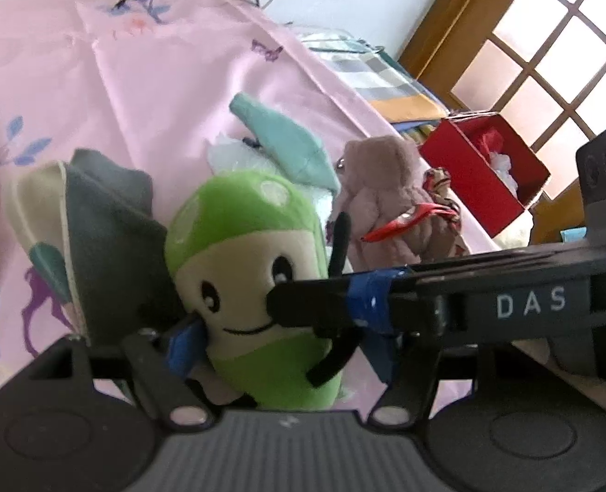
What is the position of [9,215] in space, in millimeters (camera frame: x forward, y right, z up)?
(141, -164, 15)

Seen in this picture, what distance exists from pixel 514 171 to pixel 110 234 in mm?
757

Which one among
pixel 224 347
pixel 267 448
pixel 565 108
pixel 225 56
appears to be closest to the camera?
pixel 267 448

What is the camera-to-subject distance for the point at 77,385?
6.1 centimetres

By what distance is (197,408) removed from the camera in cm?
6.2

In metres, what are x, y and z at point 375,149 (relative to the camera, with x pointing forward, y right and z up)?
(0.268, 0.059, 0.078)

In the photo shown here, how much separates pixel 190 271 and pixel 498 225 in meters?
0.48

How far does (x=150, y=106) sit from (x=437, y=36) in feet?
4.47

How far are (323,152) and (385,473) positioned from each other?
18.5cm

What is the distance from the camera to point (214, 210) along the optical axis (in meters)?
0.13

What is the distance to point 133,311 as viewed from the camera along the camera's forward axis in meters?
0.15

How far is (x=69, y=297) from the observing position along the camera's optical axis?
0.14m

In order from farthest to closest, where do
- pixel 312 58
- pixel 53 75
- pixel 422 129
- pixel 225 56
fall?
pixel 422 129, pixel 312 58, pixel 225 56, pixel 53 75

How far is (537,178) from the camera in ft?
2.01

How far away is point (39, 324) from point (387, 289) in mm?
190

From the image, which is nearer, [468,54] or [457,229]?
[457,229]

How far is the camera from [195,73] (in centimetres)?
32.4

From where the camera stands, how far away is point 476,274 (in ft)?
0.26

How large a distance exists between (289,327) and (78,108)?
0.28 metres

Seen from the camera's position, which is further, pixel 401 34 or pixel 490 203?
pixel 401 34

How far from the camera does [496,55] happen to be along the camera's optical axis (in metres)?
1.08

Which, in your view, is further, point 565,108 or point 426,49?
point 426,49

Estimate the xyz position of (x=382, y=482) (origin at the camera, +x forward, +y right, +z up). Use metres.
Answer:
(0.045, 0.013, -0.038)
